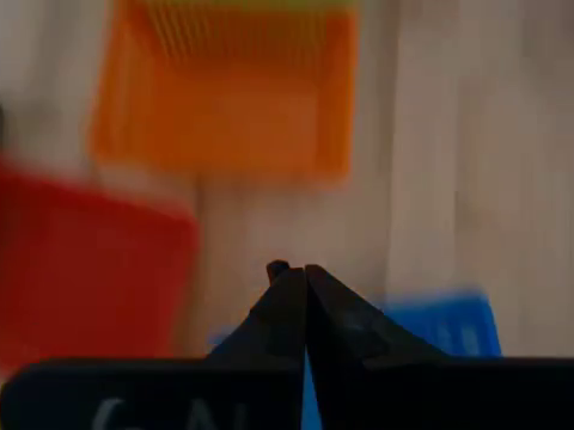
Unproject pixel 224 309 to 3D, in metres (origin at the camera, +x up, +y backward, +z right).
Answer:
(-0.066, -0.267, -0.044)

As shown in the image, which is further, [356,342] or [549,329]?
[549,329]

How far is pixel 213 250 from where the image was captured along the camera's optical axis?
0.896 ft

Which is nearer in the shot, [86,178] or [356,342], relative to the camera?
[356,342]

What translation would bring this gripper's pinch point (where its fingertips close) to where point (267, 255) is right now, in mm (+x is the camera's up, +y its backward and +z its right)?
(-8, -165, -20)

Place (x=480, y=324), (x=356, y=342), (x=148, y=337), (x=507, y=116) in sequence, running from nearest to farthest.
1. (x=356, y=342)
2. (x=480, y=324)
3. (x=148, y=337)
4. (x=507, y=116)

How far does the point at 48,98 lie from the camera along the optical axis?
0.285 m

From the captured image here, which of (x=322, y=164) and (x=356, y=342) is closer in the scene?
(x=356, y=342)

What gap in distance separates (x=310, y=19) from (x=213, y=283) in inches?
7.24

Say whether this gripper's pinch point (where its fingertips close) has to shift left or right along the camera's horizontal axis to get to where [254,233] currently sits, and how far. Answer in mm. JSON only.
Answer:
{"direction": "left", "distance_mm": 30}

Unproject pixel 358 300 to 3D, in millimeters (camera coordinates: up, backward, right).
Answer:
(-18, -82, 15)

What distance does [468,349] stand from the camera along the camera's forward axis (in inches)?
8.67

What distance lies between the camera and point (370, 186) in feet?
0.938

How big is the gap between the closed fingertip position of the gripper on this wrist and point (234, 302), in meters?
0.169

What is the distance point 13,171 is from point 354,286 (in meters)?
0.234

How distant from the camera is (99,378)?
0.032 m

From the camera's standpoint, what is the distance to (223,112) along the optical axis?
288 millimetres

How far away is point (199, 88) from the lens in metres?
0.290

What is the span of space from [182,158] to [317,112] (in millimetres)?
106

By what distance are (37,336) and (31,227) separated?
76 mm

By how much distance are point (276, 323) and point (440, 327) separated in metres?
0.187

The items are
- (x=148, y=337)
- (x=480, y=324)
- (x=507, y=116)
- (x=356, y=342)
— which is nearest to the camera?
(x=356, y=342)

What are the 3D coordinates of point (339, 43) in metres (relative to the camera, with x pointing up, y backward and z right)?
(0.109, -0.249, 0.033)

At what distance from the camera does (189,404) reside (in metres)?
0.034

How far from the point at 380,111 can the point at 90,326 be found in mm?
259

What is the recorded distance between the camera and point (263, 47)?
0.268 meters

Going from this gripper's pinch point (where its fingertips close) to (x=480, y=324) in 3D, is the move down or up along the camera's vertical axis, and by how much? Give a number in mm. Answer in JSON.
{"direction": "down", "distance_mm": 41}
